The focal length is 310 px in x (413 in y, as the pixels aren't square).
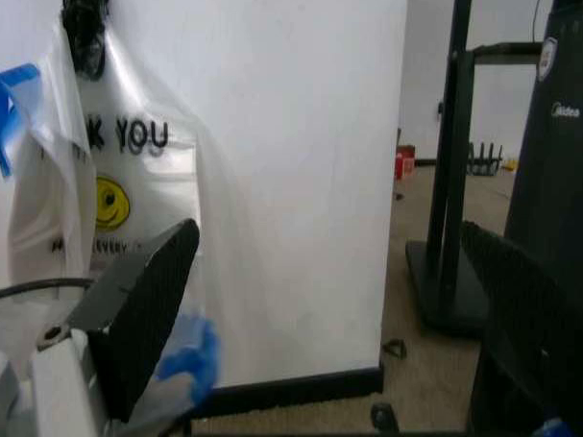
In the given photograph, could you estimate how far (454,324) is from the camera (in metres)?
0.819

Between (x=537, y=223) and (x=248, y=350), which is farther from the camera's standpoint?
(x=248, y=350)

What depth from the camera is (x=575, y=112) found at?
1.282 feet

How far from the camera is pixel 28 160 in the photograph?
16.54 inches

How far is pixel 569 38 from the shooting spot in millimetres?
405

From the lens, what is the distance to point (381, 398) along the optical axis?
687mm

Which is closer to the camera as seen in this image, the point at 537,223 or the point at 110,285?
the point at 110,285

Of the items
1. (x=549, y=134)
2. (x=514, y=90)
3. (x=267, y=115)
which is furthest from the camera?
(x=514, y=90)

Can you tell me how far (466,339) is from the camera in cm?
84.6

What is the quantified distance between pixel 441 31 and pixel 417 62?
10.99 inches

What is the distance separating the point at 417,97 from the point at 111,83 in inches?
107.02

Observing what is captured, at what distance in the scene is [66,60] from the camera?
428 millimetres

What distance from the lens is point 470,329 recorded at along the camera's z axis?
2.686 feet

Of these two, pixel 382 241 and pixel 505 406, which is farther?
pixel 382 241

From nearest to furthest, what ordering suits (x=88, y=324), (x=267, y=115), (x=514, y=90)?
1. (x=88, y=324)
2. (x=267, y=115)
3. (x=514, y=90)

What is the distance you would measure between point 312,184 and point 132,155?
0.986ft

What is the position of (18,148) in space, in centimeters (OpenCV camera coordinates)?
(-35.6, -6.9, 41.0)

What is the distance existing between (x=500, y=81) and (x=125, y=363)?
3211mm

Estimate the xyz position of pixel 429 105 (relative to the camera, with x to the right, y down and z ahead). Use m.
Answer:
(1.221, -0.749, 2.744)

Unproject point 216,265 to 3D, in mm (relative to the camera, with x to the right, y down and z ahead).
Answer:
(-139, 66, 583)

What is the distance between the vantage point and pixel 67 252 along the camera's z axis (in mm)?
464

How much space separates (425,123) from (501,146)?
667 mm

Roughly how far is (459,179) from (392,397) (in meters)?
0.499
